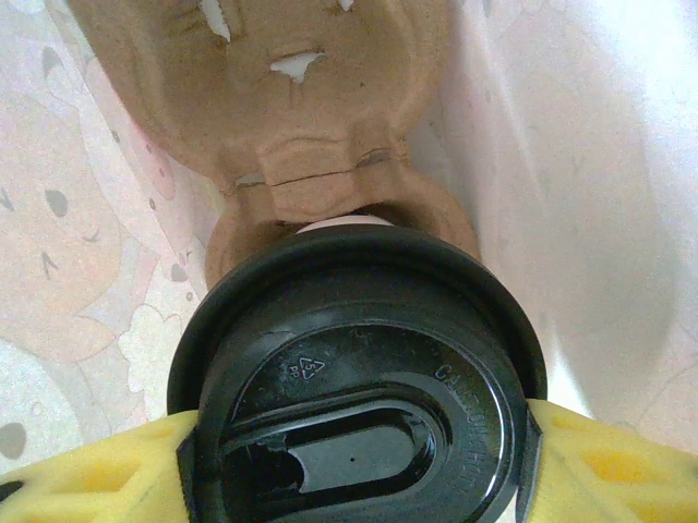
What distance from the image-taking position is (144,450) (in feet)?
0.24

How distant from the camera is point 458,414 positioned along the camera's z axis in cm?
8.2

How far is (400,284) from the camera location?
82 millimetres

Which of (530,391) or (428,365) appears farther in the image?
(530,391)

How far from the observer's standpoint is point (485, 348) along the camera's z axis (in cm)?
7.8

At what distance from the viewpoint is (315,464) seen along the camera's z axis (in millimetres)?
83

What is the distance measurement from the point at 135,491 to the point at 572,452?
6.8cm

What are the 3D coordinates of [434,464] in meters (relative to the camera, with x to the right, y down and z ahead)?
(0.016, 0.040, 0.084)

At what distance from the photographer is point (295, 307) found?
7.6 centimetres

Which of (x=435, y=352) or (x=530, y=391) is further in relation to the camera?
(x=530, y=391)

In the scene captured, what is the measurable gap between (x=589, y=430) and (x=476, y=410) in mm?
20

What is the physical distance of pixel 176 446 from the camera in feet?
0.24

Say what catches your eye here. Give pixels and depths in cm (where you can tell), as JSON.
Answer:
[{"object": "takeout coffee", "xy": [360, 360], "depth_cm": 7.8}, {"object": "brown cardboard cup carrier", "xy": [305, 99]}]

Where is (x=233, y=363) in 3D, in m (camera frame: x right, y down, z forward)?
(-0.021, 0.018, 0.075)

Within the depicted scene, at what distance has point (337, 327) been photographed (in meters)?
0.07
